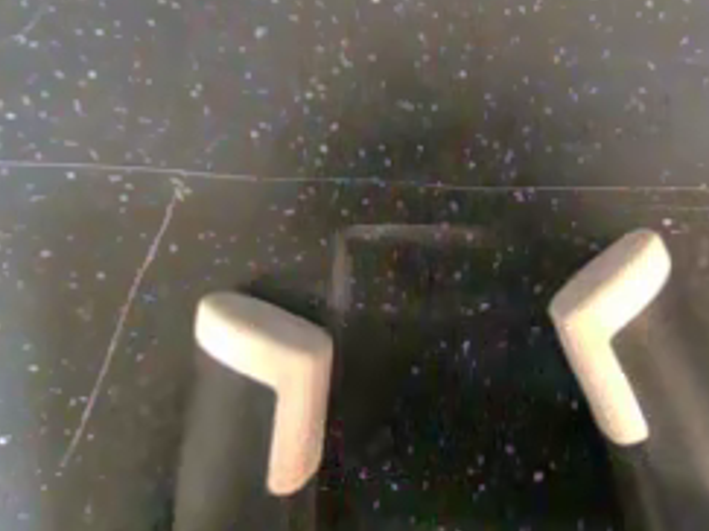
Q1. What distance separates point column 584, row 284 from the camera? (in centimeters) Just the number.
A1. 9.3

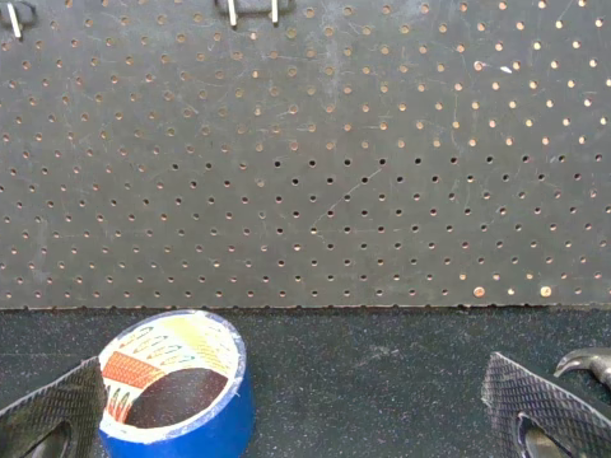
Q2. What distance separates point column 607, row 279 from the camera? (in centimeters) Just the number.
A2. 31.8

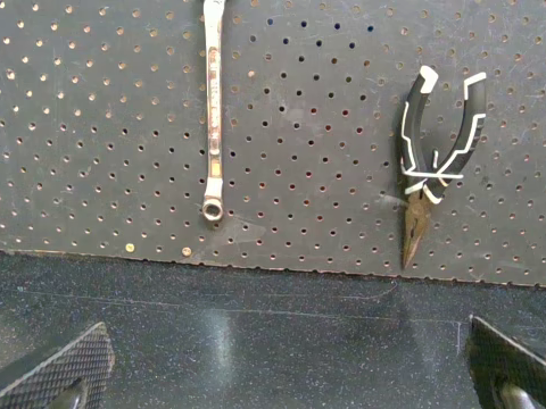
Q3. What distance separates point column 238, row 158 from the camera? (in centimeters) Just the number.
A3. 31.3

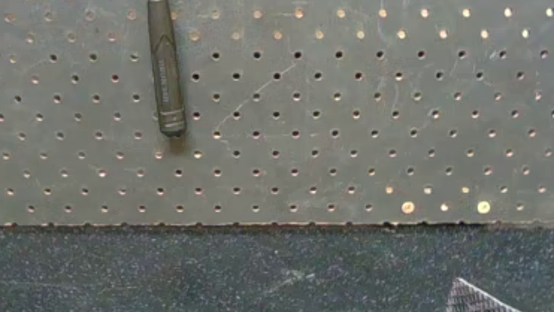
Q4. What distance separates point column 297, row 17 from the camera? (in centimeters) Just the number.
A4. 29.1

